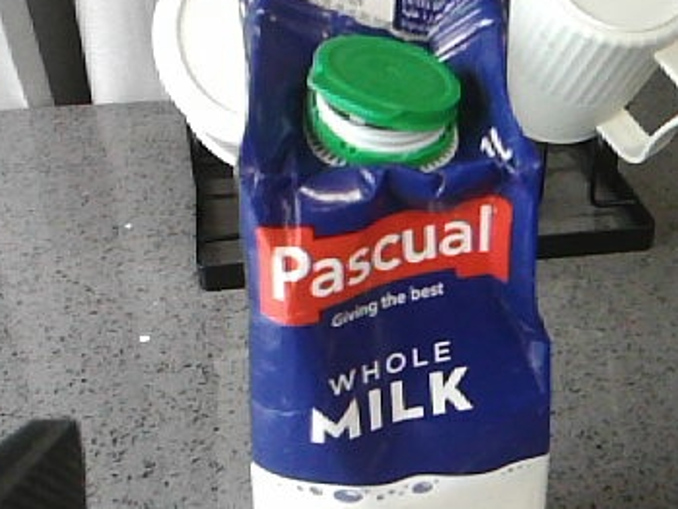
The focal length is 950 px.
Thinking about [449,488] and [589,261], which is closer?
[449,488]

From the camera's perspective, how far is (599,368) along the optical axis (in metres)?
0.393

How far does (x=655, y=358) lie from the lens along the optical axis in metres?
0.396

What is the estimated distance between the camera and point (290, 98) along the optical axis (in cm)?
19.0

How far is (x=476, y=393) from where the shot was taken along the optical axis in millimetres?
204

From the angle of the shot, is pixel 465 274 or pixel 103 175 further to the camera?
pixel 103 175

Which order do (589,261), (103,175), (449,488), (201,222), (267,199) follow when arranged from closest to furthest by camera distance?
1. (267,199)
2. (449,488)
3. (589,261)
4. (201,222)
5. (103,175)

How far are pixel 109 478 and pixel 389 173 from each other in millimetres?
224

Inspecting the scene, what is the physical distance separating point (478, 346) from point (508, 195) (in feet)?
0.122

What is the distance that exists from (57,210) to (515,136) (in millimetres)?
381

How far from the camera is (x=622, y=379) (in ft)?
1.266

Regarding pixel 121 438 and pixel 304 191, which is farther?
pixel 121 438

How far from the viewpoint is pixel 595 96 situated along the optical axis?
40.1 cm

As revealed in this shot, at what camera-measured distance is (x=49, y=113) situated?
607mm

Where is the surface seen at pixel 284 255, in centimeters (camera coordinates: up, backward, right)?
(0.0, -17.8, -1.0)

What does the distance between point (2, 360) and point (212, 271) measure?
0.313 feet

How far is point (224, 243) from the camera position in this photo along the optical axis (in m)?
0.476

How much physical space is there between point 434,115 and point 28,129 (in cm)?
46.4

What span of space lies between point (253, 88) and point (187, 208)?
331 millimetres

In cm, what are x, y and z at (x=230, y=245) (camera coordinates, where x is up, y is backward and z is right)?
(0.4, -47.4, -5.3)

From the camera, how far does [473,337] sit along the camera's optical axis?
199 mm

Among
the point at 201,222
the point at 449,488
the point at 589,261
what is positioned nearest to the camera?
the point at 449,488

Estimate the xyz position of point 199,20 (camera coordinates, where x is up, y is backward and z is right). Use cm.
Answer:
(8.7, -35.5, -5.2)
